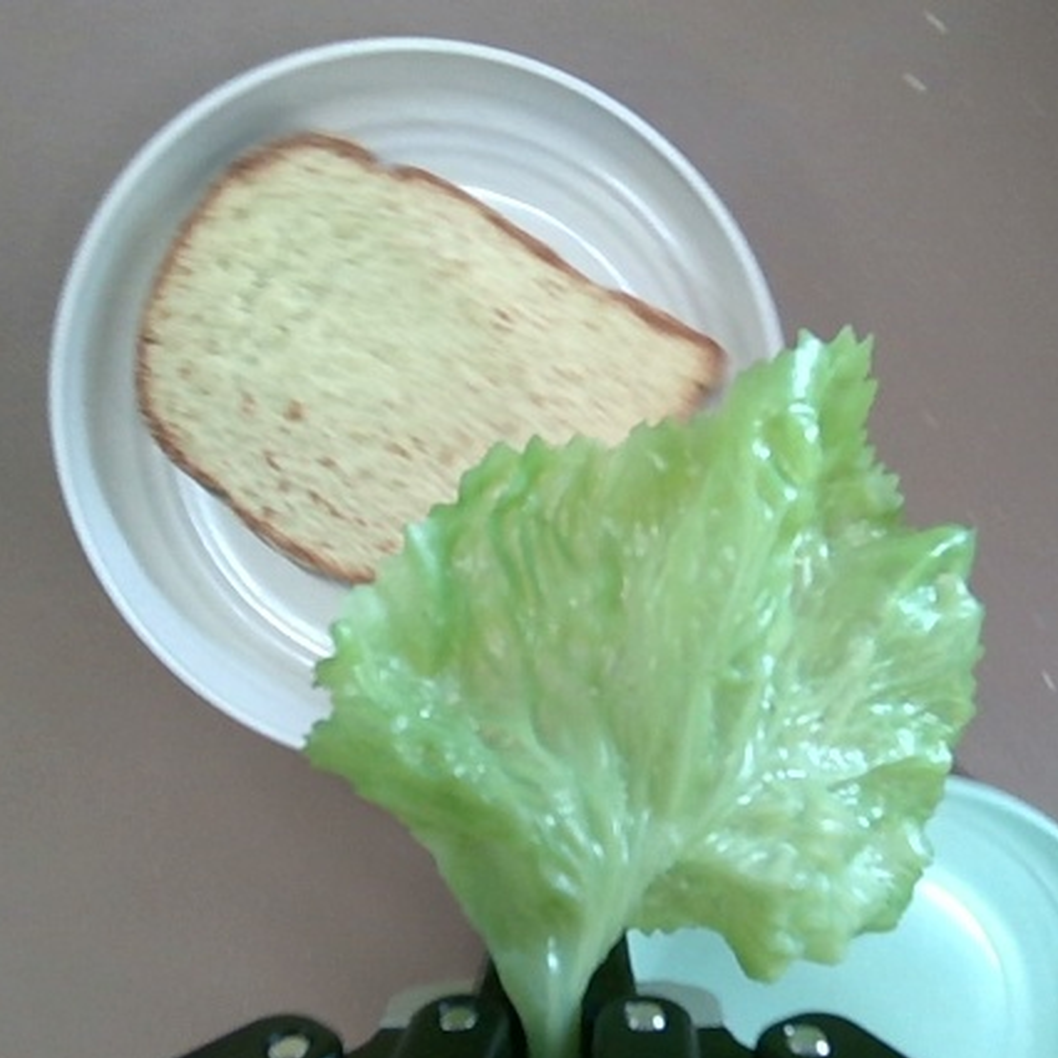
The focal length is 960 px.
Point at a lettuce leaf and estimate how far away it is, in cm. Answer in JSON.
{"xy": [654, 681], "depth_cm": 12.2}
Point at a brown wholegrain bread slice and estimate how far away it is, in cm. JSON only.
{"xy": [356, 324], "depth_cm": 25.5}
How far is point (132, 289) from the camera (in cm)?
25.5
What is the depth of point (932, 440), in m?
0.306
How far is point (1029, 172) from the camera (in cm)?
30.0
